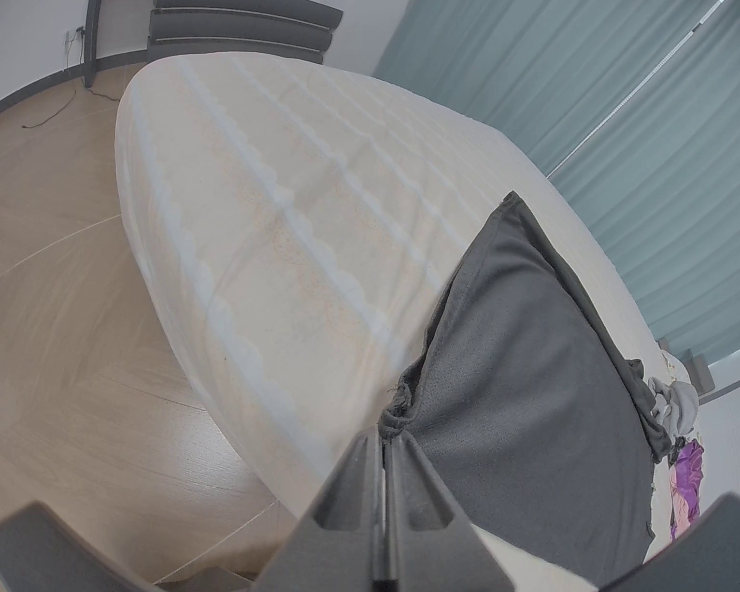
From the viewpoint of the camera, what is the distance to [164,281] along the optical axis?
154mm

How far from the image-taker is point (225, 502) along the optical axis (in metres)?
0.341

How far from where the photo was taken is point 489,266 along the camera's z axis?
230 millimetres

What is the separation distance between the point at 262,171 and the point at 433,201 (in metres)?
0.178

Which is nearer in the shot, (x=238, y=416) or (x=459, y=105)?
(x=238, y=416)

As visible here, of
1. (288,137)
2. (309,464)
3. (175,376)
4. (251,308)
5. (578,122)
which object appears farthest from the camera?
(578,122)

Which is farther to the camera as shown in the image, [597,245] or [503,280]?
[597,245]

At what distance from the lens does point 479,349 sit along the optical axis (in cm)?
16.8

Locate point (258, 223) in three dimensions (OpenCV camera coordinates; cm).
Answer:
(-7.3, -4.8, 15.5)

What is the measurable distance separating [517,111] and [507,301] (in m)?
1.733

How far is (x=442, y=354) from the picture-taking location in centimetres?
15.2

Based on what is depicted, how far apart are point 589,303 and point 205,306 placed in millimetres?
485

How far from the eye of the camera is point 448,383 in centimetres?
14.2

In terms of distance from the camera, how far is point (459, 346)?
0.530ft

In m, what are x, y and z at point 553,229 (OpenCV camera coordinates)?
(0.423, -0.159, 0.484)

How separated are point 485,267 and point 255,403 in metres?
0.219

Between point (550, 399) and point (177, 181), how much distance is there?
1.139ft

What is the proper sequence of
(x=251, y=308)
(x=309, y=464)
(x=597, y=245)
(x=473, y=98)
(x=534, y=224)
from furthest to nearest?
(x=473, y=98)
(x=597, y=245)
(x=534, y=224)
(x=251, y=308)
(x=309, y=464)

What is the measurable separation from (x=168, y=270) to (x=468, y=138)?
0.673 meters

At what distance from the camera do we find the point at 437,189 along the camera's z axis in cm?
28.6

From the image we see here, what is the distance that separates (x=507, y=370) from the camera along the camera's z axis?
172 mm

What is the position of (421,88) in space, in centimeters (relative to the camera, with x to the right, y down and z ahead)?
(37.8, -162.6, 160.0)

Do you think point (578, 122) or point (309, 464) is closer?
point (309, 464)
